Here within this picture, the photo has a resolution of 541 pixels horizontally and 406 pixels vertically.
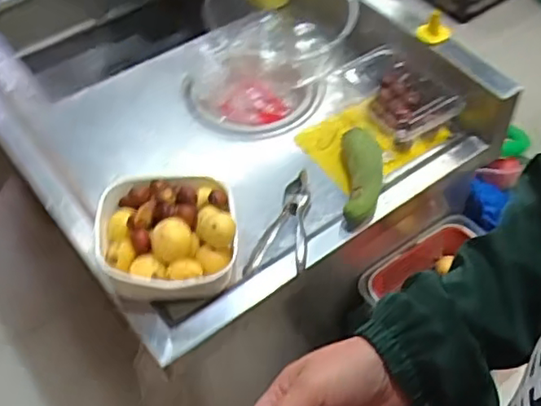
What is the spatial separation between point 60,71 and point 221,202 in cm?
73.7

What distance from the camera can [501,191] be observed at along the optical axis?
104.7 centimetres

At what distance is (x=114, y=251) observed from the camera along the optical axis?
0.751 m

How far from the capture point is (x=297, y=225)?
0.793 metres

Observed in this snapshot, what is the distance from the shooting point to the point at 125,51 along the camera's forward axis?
1.357 metres

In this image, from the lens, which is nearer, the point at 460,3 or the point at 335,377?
the point at 335,377

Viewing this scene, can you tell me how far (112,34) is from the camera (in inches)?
52.92

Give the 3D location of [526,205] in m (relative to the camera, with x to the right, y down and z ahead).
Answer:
(0.193, 0.002, 0.438)

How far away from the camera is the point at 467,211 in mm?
1036

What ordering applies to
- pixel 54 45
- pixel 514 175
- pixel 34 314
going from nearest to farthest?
pixel 514 175 → pixel 54 45 → pixel 34 314

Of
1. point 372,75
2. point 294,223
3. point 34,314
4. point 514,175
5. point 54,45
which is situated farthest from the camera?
point 34,314

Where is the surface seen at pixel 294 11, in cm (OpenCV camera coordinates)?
(4.8, -35.1, 114.3)

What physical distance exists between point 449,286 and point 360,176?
0.400 m

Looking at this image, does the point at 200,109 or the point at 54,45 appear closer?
the point at 200,109

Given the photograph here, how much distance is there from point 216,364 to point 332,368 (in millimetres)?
713

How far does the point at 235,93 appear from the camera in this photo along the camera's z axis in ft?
3.199

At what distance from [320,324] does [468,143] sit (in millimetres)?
412

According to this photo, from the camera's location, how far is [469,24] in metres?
2.352

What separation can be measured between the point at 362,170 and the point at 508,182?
0.401m

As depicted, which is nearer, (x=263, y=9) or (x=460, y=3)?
(x=263, y=9)

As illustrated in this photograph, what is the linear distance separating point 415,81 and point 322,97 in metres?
0.149

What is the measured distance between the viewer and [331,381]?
1.285ft

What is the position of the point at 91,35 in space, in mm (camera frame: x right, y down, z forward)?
(-361, -340, 1323)
